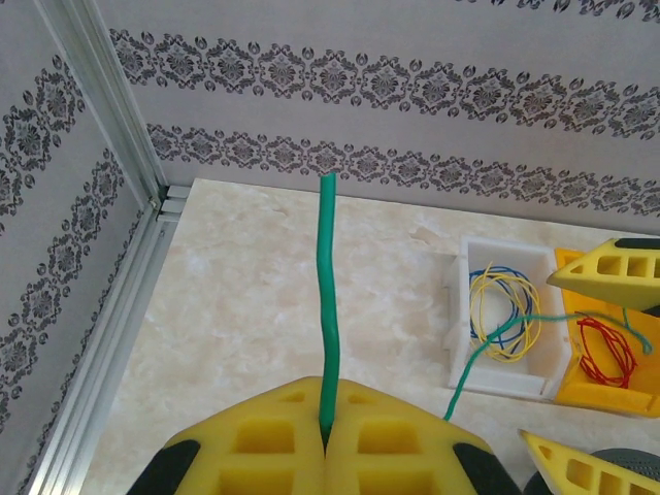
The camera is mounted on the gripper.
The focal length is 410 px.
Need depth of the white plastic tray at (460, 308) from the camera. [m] ~0.465m
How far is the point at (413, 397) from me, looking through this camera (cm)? ~48.4cm
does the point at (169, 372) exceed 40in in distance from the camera No
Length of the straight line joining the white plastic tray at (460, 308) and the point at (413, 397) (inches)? ~4.8in
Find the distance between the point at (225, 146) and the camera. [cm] ~58.0cm
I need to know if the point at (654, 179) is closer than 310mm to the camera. No
